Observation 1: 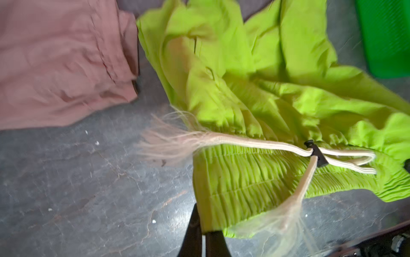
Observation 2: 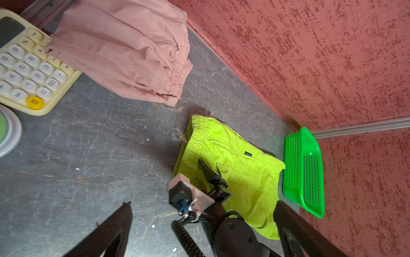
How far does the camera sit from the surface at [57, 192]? 9.5in
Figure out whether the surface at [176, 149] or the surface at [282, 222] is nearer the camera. the surface at [282, 222]
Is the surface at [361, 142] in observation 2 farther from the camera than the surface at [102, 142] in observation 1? yes
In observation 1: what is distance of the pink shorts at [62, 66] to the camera 9.6in
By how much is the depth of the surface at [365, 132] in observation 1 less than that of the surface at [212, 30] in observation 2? 12.7in
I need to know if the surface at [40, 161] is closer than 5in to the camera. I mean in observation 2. no
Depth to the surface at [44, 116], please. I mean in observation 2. 9.9in
